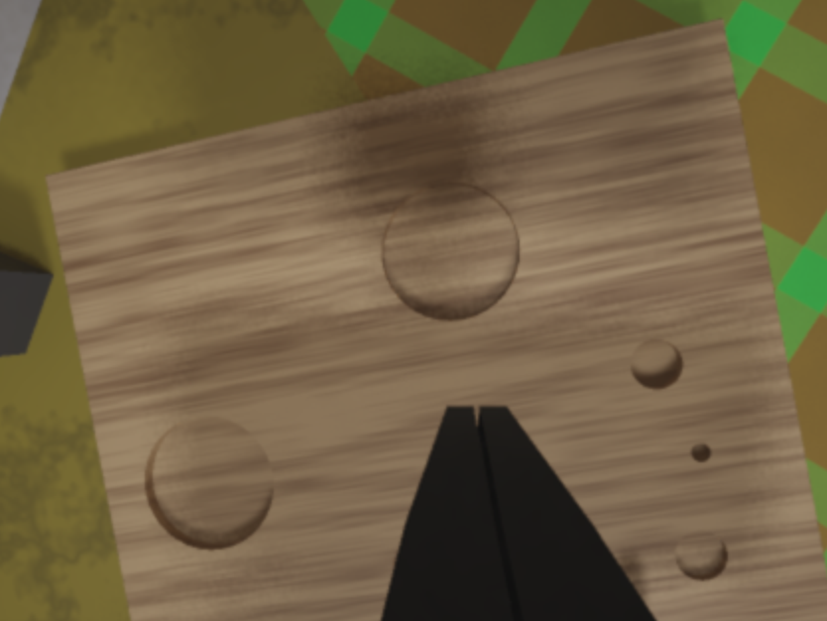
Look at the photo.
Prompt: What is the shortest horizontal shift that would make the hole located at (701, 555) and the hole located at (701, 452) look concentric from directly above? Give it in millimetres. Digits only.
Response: 29

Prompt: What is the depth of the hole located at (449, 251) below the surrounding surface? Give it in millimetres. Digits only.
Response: 5

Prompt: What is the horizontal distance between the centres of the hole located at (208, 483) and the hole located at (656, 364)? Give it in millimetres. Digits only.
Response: 135

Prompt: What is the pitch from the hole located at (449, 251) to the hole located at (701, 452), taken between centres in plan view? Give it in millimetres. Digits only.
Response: 89

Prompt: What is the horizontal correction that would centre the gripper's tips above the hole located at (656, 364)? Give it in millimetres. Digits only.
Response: 50

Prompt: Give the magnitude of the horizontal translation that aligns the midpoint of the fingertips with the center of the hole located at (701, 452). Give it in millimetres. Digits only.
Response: 64

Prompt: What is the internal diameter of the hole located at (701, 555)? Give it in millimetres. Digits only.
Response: 14

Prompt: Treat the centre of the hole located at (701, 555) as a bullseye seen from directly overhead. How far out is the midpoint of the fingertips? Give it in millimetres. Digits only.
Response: 78

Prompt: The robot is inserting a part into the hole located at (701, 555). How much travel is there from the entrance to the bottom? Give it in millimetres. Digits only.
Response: 3

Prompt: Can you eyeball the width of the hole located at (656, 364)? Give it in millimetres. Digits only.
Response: 14

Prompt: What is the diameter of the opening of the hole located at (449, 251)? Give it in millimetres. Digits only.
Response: 40

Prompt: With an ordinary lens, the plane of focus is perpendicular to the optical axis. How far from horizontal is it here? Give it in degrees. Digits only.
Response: 7

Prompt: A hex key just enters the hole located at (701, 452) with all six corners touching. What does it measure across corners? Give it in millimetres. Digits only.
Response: 5

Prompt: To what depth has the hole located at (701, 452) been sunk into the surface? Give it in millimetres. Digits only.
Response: 3

